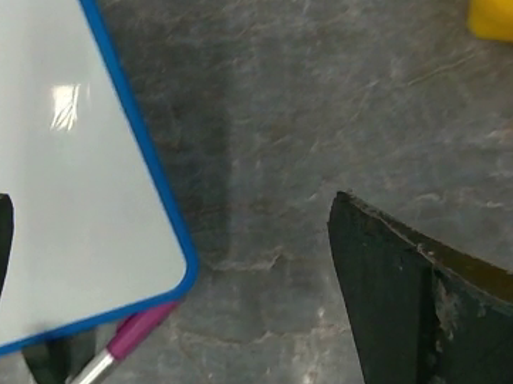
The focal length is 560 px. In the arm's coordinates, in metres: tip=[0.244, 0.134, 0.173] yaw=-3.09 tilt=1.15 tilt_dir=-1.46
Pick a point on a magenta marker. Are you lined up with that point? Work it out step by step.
Magenta marker: at (138, 326)
Spot straight below the gripper: (213, 251)
Gap right in the picture ≈ -0.040 m
Gap up in the picture ≈ -0.038 m
Picture right, in the arm's axes = (cos(yaw), sin(yaw)) = (cos(-3.09), sin(-3.09)) = (-0.999, -0.052)
Picture up, in the arm's axes = (-sin(yaw), cos(yaw)) = (0.052, -0.999)
Move = gap right × picture right + gap up × picture up = -0.040 × (-0.999, -0.052) + (-0.038) × (0.052, -0.999) = (0.038, 0.040) m
Target = tip + move = (0.244, 0.134) + (0.038, 0.040) = (0.282, 0.174) m
Length of the move = √(0.038² + 0.040²) = 0.055 m
Lined up (within 0.02 m)? 0.055 ≥ 0.02, so no
